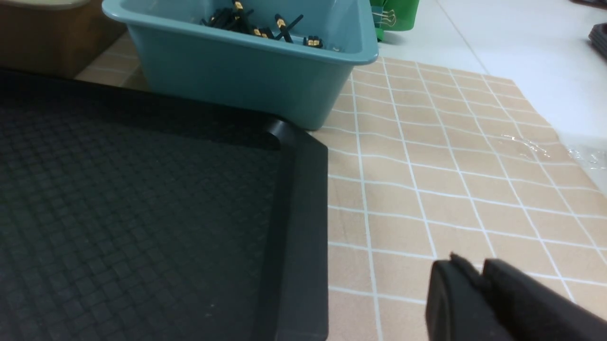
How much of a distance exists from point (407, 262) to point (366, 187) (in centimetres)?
9.3

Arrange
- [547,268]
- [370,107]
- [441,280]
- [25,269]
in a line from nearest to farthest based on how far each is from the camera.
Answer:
[441,280], [25,269], [547,268], [370,107]

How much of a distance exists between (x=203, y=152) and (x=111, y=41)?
10.15 inches

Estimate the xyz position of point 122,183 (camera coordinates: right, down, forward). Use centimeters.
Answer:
(-15.0, 0.4, 34.1)

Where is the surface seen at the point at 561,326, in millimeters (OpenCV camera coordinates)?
(46, 27, 79)

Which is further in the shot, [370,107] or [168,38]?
[370,107]

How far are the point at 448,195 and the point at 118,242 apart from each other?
0.300 meters

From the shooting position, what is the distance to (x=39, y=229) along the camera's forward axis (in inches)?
11.41

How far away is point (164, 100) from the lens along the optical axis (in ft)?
1.405

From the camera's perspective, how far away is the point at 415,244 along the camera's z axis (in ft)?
1.187

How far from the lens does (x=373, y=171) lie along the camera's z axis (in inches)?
17.13

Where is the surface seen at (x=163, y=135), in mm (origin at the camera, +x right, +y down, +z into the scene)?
(-139, -40, 403)

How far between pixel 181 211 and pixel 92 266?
0.073 meters

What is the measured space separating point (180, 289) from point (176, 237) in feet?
0.152

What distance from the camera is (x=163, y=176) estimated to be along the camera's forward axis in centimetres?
35.7

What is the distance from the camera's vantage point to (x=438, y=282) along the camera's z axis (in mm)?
106

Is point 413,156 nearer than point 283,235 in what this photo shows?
No

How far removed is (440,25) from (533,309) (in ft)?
3.171

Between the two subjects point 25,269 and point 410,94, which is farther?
point 410,94

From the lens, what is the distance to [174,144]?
15.58 inches

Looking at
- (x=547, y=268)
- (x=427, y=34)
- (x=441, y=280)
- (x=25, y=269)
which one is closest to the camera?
(x=441, y=280)

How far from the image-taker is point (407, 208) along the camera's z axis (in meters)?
0.398

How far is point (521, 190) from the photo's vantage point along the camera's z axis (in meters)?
0.464
